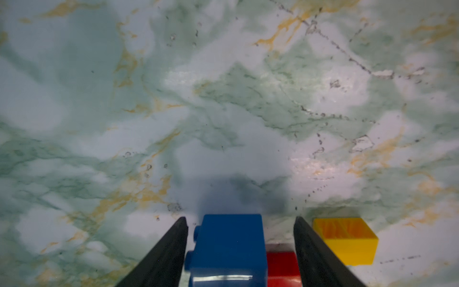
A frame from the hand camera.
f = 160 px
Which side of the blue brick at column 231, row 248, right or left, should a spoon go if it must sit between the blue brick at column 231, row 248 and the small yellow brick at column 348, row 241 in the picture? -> right
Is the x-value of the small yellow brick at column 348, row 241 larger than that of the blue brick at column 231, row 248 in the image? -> yes
